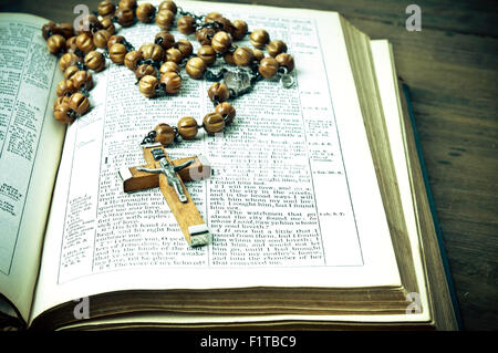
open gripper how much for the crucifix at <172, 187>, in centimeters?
Approximately 3.5 cm.
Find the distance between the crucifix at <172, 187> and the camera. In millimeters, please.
Approximately 298 mm.
